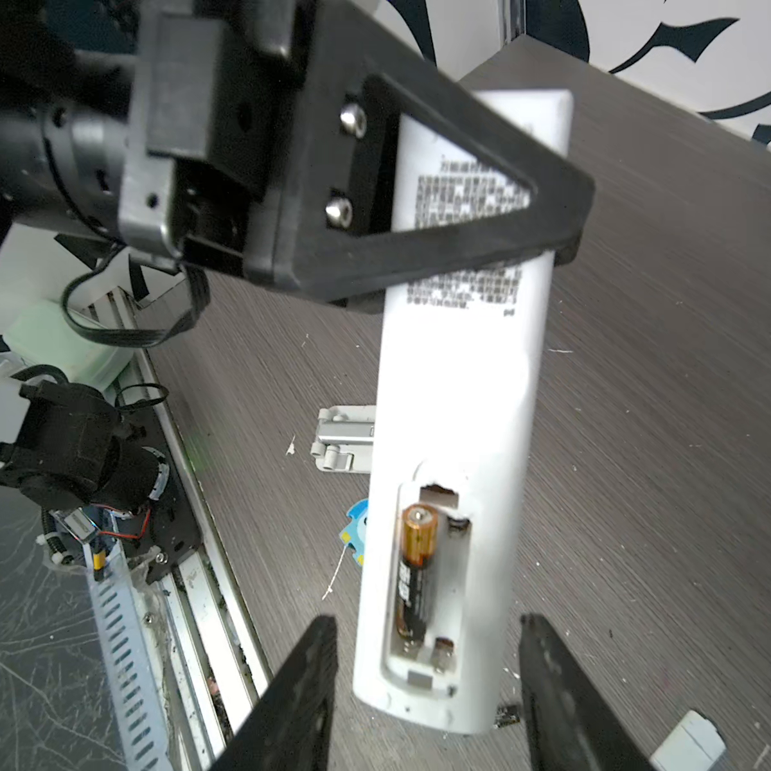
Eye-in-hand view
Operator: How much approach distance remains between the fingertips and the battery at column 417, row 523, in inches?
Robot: I'd say 1.3in.
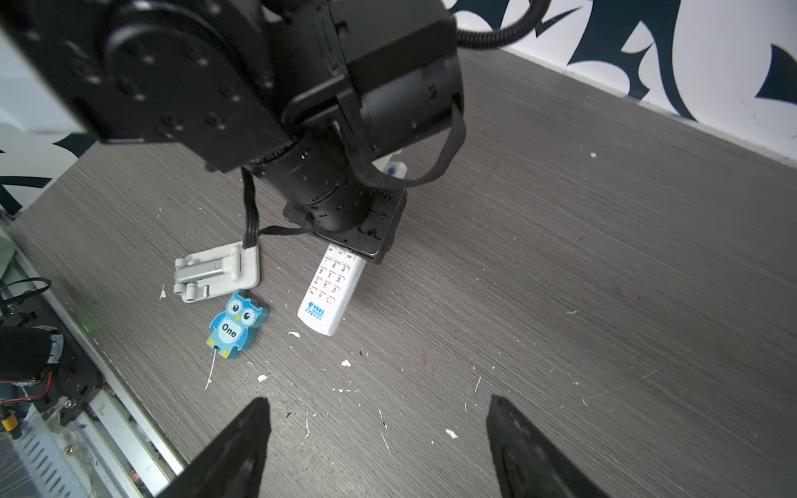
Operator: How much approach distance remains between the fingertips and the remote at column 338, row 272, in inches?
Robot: I'd say 6.5in.
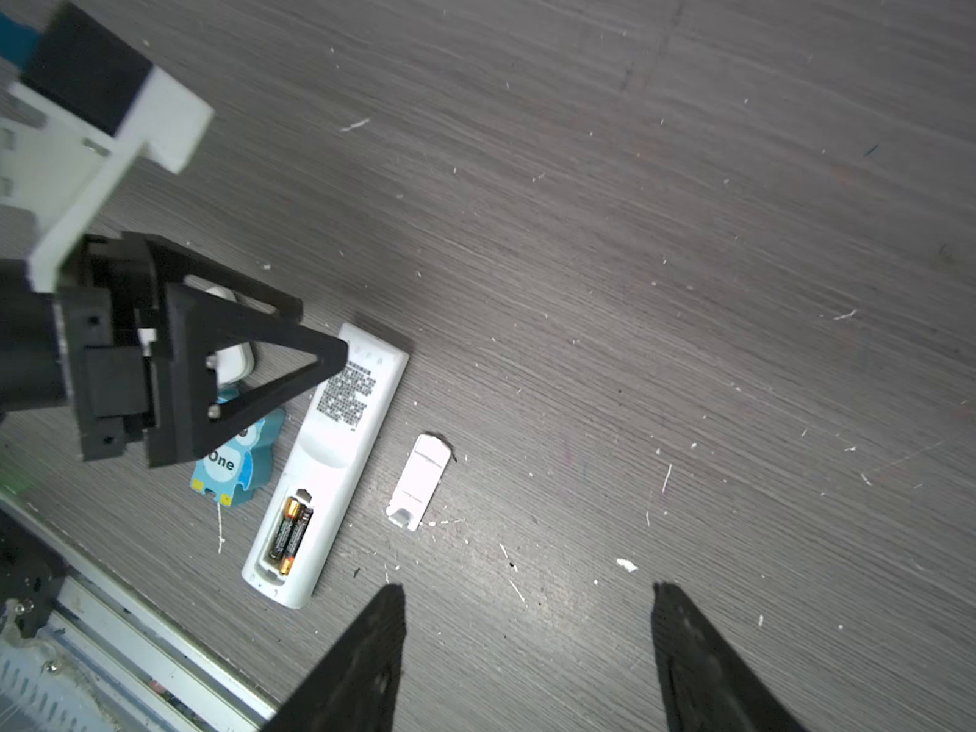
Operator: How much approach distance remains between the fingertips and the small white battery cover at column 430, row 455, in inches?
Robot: I'd say 6.4in.
